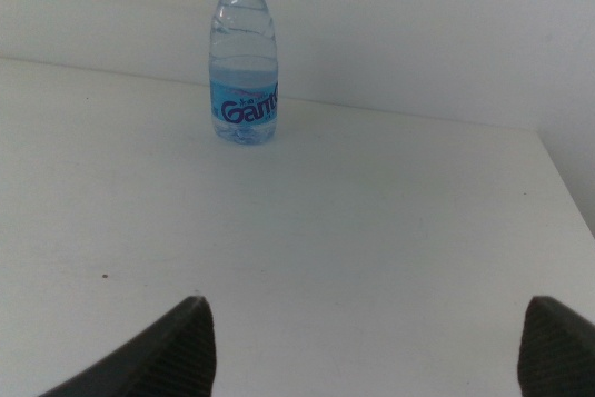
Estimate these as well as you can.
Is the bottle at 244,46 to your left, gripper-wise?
Yes
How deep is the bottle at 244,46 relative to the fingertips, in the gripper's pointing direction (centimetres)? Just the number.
38.1
